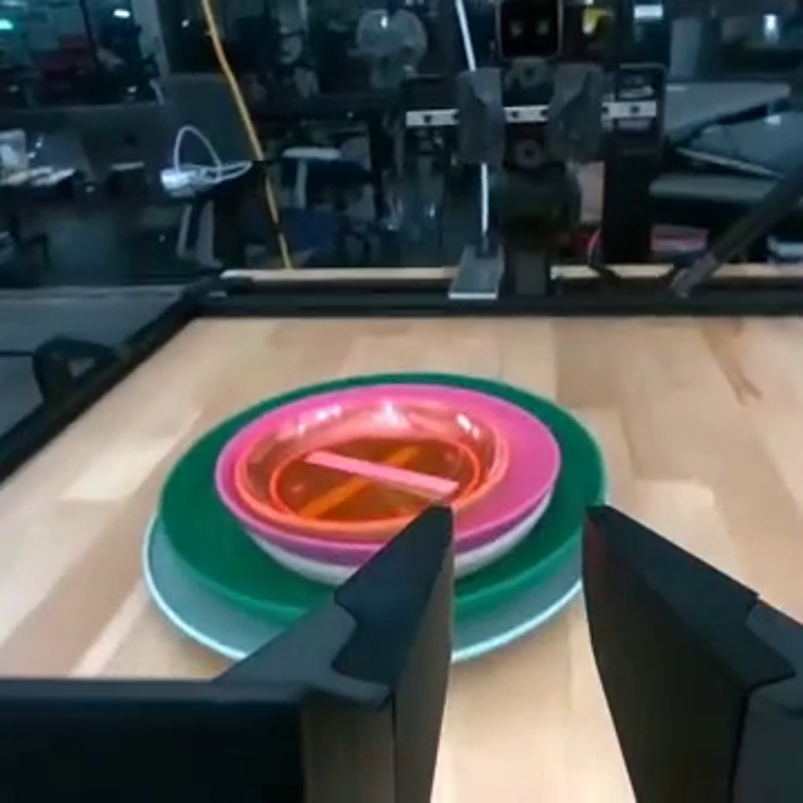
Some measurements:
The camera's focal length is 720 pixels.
Q1. If you want to line up with the pale blue plate at 208,625, is it a left or a right move?
A1. Left.

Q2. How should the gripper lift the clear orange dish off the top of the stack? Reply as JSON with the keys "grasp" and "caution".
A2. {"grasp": "pinch the rim gently from one side", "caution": "lift straight up so the dishes below don't shift"}

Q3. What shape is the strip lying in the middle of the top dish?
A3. Long, thin rectangle

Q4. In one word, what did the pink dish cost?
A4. Unknown

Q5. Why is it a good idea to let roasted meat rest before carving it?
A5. Resting lets the juices settle back into the meat, so less runs out when it is cut.

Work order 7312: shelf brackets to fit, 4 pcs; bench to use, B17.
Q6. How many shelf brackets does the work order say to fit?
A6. The work order says to fit 4 shelf brackets.

Q7. How much does the wrist need to advance for the fingertips to be even with the pale blue plate at 208,625? Use centimetres. A rough figure will do.
A7. 18 centimeters.

